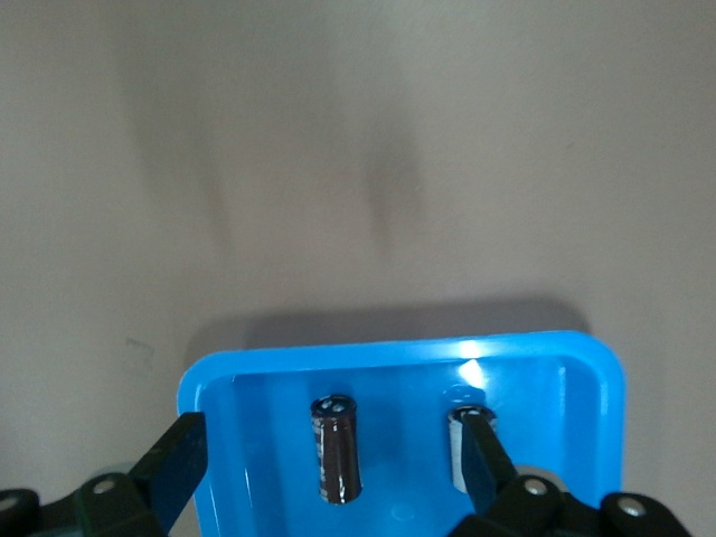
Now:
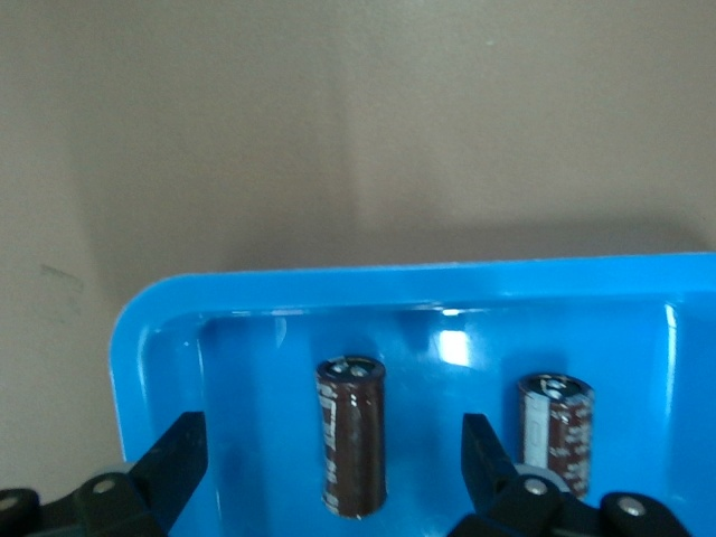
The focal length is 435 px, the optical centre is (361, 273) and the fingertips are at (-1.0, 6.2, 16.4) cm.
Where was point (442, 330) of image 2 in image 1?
[397, 379]
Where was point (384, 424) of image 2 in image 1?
[357, 442]
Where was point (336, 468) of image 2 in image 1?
[325, 472]
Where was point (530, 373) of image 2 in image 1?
[458, 405]
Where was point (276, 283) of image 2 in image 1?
[281, 359]
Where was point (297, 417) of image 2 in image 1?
[299, 439]
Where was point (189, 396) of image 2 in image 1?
[227, 427]
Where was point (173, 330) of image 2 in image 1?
[217, 386]
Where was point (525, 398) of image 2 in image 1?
[450, 424]
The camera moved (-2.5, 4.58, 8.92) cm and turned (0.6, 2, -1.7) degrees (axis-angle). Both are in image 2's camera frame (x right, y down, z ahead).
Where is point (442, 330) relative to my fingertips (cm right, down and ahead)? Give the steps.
Match in image 1: (397, 379)
Lens distortion: small
With the camera's turn undone = (397, 379) rotated by (-0.6, -2, 1.7) degrees = (379, 384)
Parallax in x = 379 - 442 = -63 px
Pixels from centre = 379 - 361 = 18 px
Depth = (focal length × move right - pixels from centre × move ahead) / parallax = (435 × (-2.5) - 18 × 8.92) / (-63) = (-1087.5 - 160.56) / (-63) = -1248.06 / (-63) = 19.8 cm
Right of the camera = (x - centre x) × depth / focal length = (442 - 361) × 19.8 / 435 = 3.7 cm
Down from the camera = (y - centre y) × depth / focal length = (330 - 273) × 19.8 / 435 = 2.6 cm
From the fingertips = (right, down, depth) - fingertips = (3.7, 2.6, 19.8) - (-1.0, 6.2, 16.4) = (4.7, -3.6, 3.4) cm
Between the fingers? no
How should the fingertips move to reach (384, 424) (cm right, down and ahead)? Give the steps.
Match in image 1: (357, 442)
Lens distortion: small
With the camera's turn undone = (357, 442) rotated by (-0.6, -2, 1.7) degrees = (337, 447)
Parallax in x = 337 - 384 = -47 px
Pixels from centre = 337 - 361 = -24 px
Depth = (focal length × move right - pixels from centre × move ahead) / parallax = (435 × (-2.5) - (-24) × 8.92) / (-47) = (-1087.5 - (-214.08)) / (-47) = -873.42 / (-47) = 18.6 cm
Right of the camera = (x - centre x) × depth / focal length = (384 - 361) × 18.6 / 435 = 1.0 cm
Down from the camera = (y - centre y) × depth / focal length = (424 - 273) × 18.6 / 435 = 6.5 cm
From the fingertips = (right, down, depth) - fingertips = (1.0, 6.5, 18.6) - (-1.0, 6.2, 16.4) = (2.0, 0.3, 2.2) cm
Between the fingers? no
